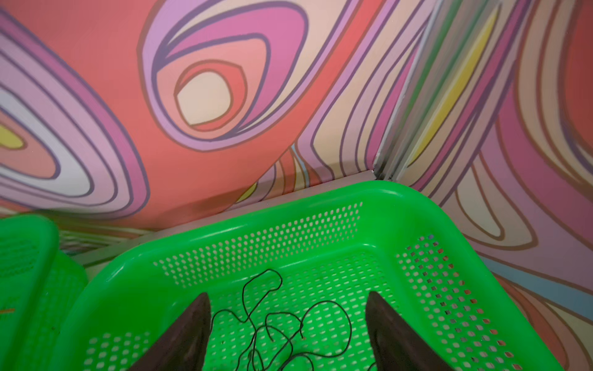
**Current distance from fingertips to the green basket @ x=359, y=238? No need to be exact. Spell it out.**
two hundred twenty-three millimetres

